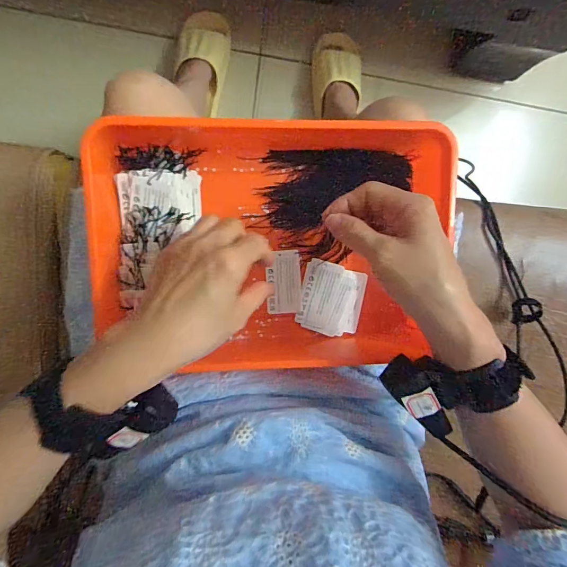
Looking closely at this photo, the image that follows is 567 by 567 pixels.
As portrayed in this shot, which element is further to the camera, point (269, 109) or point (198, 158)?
point (269, 109)

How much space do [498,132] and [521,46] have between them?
0.394 m

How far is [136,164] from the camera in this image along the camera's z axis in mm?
339

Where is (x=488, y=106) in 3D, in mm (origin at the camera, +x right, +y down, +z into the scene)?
(596, -516, 1083)

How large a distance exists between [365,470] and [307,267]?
0.205 m

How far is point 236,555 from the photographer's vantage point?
22.9 cm

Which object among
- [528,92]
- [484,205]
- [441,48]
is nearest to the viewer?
[484,205]

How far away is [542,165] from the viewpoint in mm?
1041

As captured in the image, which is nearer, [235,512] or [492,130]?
[235,512]

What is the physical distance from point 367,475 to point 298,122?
1.140ft

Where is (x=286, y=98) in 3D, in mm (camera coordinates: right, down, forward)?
(6, -407, 820)

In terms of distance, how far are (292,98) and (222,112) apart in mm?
158

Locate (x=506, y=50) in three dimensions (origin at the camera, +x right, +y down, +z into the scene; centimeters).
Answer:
(45.1, -47.0, 75.2)

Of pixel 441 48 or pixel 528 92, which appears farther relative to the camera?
pixel 528 92

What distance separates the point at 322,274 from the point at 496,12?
0.712 metres

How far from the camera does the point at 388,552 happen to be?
0.237 m

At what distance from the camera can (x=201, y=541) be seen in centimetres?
23.4

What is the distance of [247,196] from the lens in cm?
37.5

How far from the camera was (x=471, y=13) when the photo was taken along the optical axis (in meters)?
0.734

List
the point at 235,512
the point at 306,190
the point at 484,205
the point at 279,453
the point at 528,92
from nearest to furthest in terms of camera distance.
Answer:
1. the point at 235,512
2. the point at 279,453
3. the point at 306,190
4. the point at 484,205
5. the point at 528,92

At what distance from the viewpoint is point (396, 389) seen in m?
0.294

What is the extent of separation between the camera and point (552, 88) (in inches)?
39.01

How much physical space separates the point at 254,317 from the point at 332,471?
165 mm
